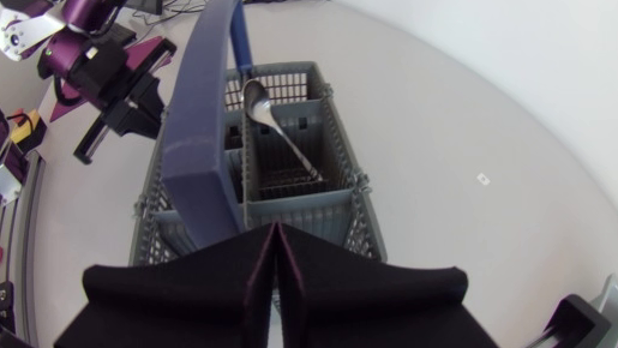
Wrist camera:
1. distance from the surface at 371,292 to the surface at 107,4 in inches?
11.9in
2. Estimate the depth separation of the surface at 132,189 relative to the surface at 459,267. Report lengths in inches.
2.4in
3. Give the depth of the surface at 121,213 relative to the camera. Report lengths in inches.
11.3in
